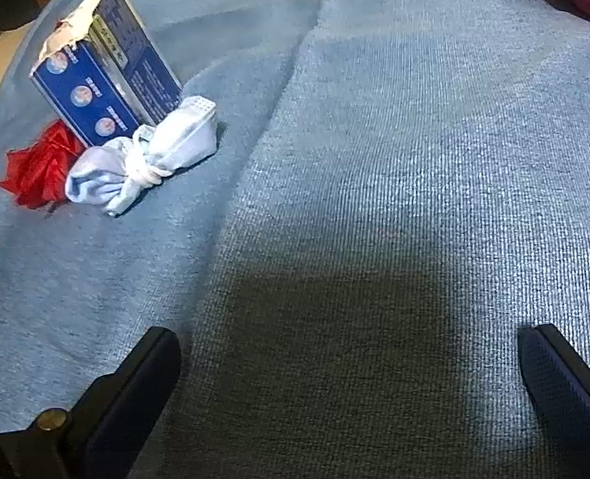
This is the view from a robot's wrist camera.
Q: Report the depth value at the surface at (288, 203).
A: 0.158 metres
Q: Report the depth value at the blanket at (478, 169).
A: 0.143 metres
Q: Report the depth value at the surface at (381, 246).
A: 0.135 metres
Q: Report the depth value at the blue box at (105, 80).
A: 0.196 metres
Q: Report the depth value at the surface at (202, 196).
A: 0.181 metres
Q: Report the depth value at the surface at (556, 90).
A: 0.158 metres
